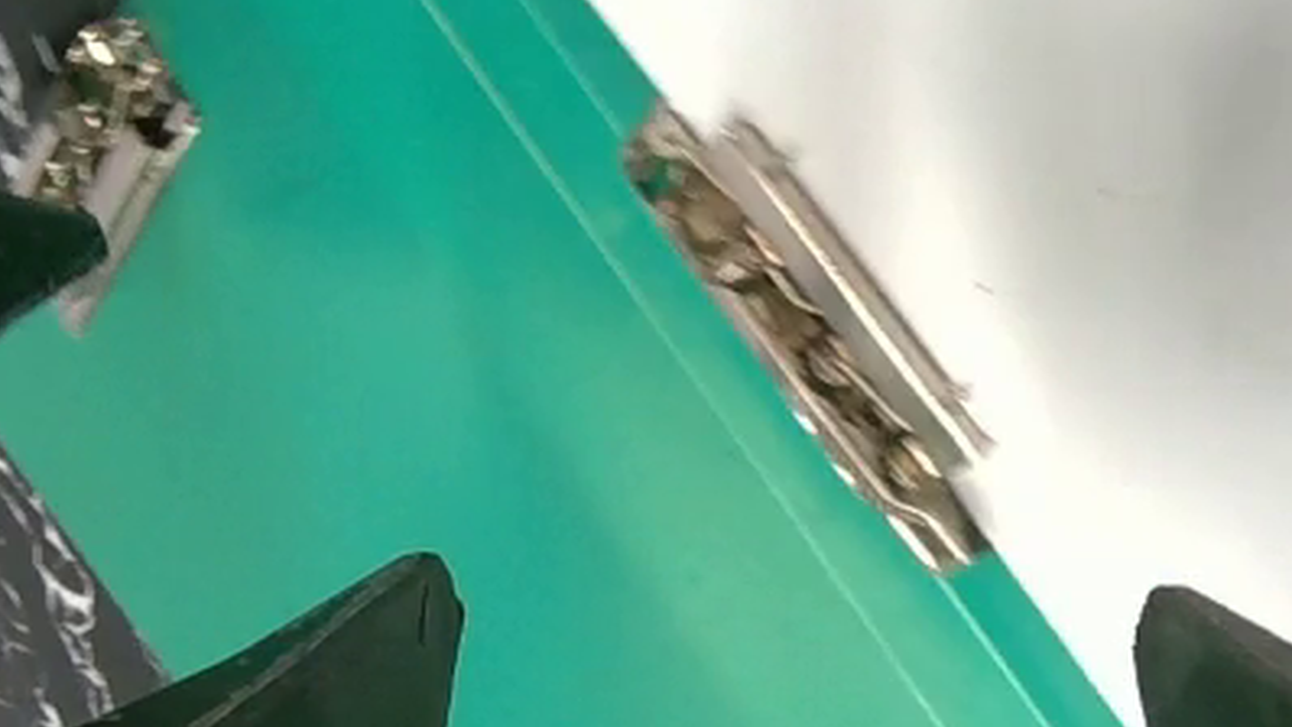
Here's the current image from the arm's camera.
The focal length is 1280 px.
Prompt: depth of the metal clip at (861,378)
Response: Approximately 226 mm.

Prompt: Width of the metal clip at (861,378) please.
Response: 24 mm wide.

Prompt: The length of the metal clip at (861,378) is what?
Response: It's about 99 mm long.

